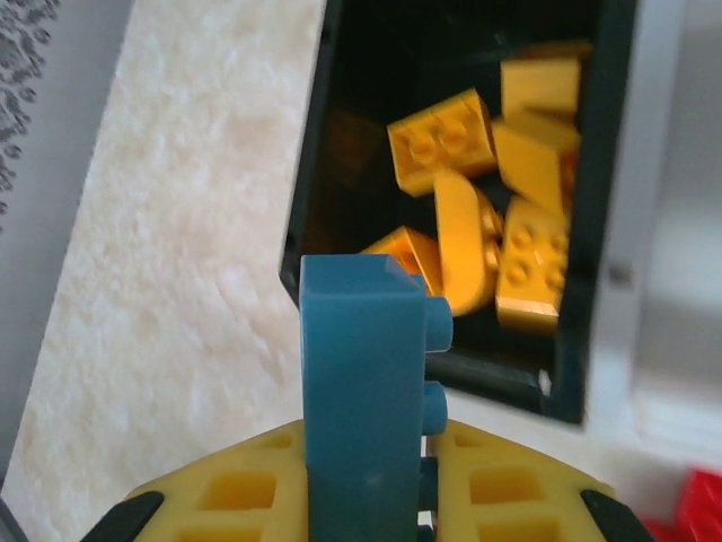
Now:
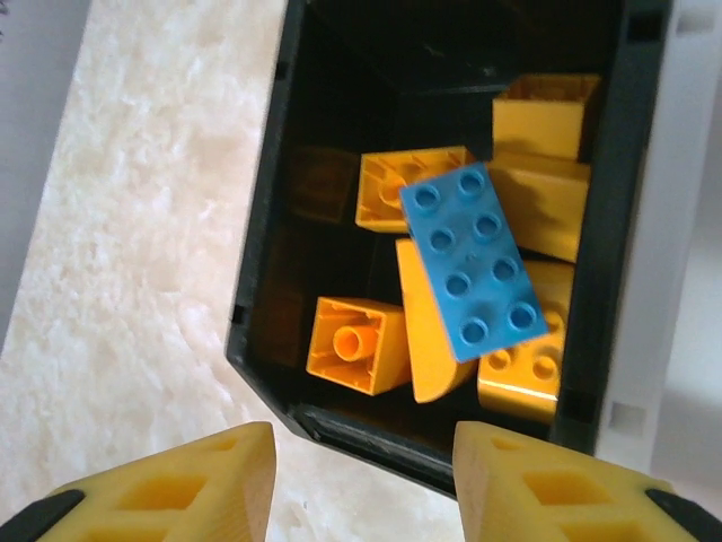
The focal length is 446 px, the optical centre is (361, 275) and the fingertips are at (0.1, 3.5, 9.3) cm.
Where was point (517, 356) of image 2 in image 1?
[530, 274]
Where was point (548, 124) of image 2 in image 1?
[549, 82]
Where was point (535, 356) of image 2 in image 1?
[545, 272]
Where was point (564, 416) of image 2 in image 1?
[573, 282]
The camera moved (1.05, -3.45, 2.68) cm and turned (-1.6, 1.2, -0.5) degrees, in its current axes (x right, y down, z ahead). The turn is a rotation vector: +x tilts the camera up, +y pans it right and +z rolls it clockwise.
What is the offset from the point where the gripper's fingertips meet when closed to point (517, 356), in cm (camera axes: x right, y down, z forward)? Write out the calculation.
Match in image 1: (530, 274)
Lens distortion: small
Without the rotation = (530, 274) rotated by (1.6, -1.2, 0.5) degrees = (520, 263)
Parallax in y = 263 − 356 = -93 px
Pixels from centre = 263 − 275 = -12 px
Depth = (focal length × move down − pixels from centre × move ahead) / parallax = (446 × (-3.45) − (-12) × 2.68) / (-93) = (-1538.7 − (-32.16)) / (-93) = -1506.54 / (-93) = 16.2 cm
Right of the camera = (x − centre x) × depth / focal length = (517 − 361) × 16.2 / 446 = 5.7 cm
Down from the camera = (y − centre y) × depth / focal length = (356 − 275) × 16.2 / 446 = 2.9 cm
Offset = (right, down, depth) − fingertips = (5.7, 2.9, 16.2) − (0.1, 3.5, 9.3) = (5.6, -0.6, 6.9) cm
Is that point where the fingertips would close? no
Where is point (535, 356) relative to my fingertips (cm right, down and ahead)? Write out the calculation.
Match in image 1: (545, 272)
Lens distortion: small
Without the rotation = (545, 272) rotated by (1.6, -1.2, 0.5) degrees = (534, 261)
Parallax in y = 261 − 356 = -95 px
Pixels from centre = 261 − 275 = -14 px
Depth = (focal length × move down − pixels from centre × move ahead) / parallax = (446 × (-3.45) − (-14) × 2.68) / (-95) = (-1538.7 − (-37.52)) / (-95) = -1501.18 / (-95) = 15.8 cm
Right of the camera = (x − centre x) × depth / focal length = (535 − 361) × 15.8 / 446 = 6.2 cm
Down from the camera = (y − centre y) × depth / focal length = (356 − 275) × 15.8 / 446 = 2.9 cm
Offset = (right, down, depth) − fingertips = (6.2, 2.9, 15.8) − (0.1, 3.5, 9.3) = (6.1, -0.6, 6.5) cm
Is that point where the fingertips would close? no
